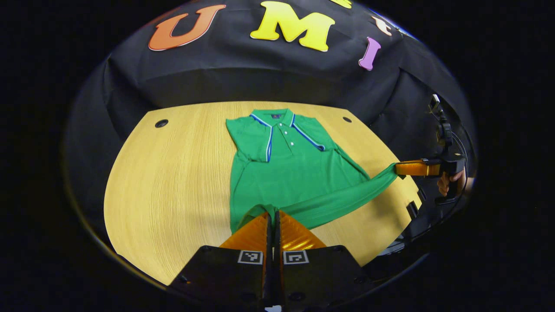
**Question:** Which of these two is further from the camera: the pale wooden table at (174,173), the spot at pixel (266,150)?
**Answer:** the spot at pixel (266,150)

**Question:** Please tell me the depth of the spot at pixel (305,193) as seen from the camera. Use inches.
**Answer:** 10.4 inches

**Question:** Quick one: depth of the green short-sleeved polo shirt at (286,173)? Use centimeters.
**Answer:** 29.3 centimeters

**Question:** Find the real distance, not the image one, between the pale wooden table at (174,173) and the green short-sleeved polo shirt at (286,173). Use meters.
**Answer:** 0.248 meters

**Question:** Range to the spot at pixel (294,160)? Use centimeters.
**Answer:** 32.6 centimeters

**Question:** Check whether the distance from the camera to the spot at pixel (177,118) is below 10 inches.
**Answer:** no

